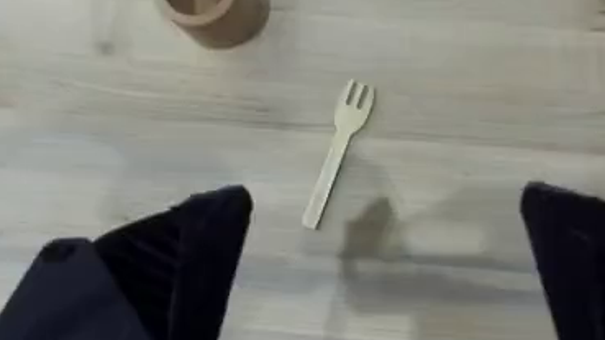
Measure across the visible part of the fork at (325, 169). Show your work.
Physical size ≈ 10.9 cm
Endpoints: (302, 219), (365, 84)
Size in the image = √((365 − 302)² + (219 − 84)²) = 149 px
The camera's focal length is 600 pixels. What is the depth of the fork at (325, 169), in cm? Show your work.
Distance = focal length × physical size / size in the image = 600 × 10.9 / 149 = 43.9 cm
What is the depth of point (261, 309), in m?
0.430
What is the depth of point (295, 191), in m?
0.438
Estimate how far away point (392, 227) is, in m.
0.432
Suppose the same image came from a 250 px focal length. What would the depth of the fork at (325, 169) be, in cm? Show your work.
Distance = focal length × physical size / size in the image = 250 × 10.9 / 149 = 18.3 cm
